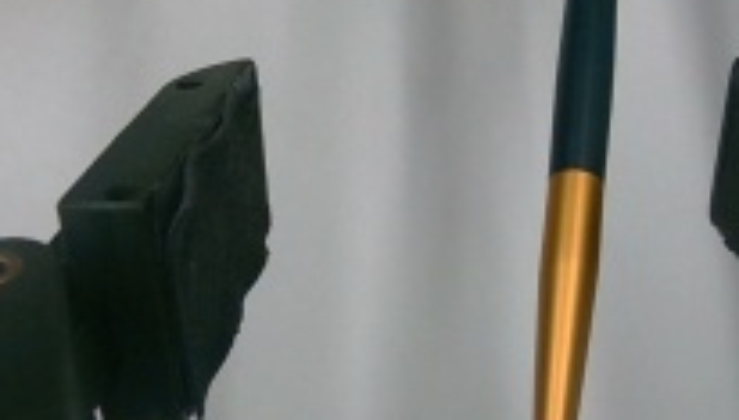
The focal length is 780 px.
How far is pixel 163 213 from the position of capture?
0.08 metres

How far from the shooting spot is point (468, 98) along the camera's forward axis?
218 mm

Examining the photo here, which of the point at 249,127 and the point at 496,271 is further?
the point at 496,271

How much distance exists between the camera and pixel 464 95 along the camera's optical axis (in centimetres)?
21.9

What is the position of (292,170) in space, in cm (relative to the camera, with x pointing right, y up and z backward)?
(-2.1, 1.1, -21.9)

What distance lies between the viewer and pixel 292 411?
20.0cm

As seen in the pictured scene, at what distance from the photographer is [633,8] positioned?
0.22 metres

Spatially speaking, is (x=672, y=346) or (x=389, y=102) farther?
(x=389, y=102)

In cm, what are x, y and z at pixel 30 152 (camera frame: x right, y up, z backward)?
(-9.7, 1.7, -23.4)

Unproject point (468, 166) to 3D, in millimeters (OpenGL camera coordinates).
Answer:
(27, 12, -212)

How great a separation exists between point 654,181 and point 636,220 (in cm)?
1.2

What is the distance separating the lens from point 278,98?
0.23 metres

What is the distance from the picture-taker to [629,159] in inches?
8.08

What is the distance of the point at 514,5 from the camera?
0.23 meters

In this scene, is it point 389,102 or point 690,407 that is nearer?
point 690,407

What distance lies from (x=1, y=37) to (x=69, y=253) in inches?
7.85

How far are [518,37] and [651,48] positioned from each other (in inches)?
1.50

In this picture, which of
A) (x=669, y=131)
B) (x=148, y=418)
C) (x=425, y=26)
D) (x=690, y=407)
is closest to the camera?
(x=148, y=418)

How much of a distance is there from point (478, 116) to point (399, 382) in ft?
0.24

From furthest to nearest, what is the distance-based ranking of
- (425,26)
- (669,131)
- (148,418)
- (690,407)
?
(425,26)
(669,131)
(690,407)
(148,418)

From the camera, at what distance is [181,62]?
236mm

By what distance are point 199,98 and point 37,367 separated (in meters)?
0.04

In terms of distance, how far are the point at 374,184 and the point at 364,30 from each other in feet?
0.16
